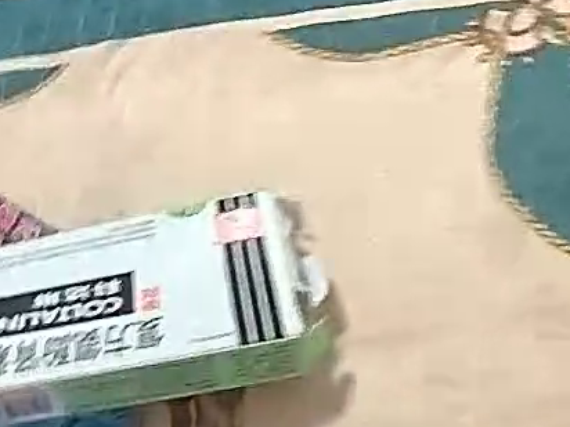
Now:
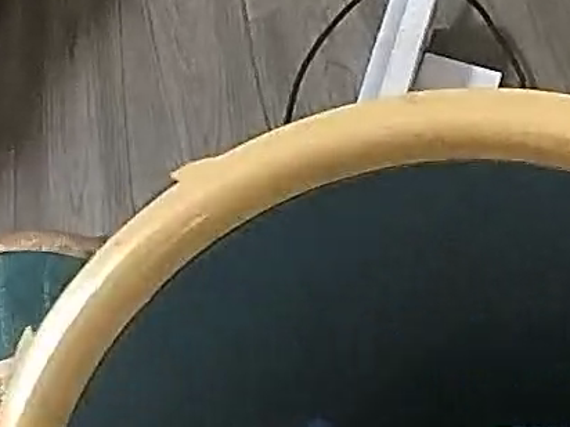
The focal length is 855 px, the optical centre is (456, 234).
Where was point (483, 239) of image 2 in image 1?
out of view
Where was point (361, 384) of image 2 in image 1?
out of view
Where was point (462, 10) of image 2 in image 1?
out of view
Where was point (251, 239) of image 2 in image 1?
out of view
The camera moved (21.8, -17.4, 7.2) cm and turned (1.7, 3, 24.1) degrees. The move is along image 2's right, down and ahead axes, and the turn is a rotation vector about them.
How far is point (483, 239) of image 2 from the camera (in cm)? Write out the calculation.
Same point in image 1: out of view, so can't triangulate
Depth by eye ≈ 26.7 cm
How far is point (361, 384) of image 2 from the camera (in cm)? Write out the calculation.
Same point in image 1: out of view, so can't triangulate
Depth by eye ≈ 31.7 cm
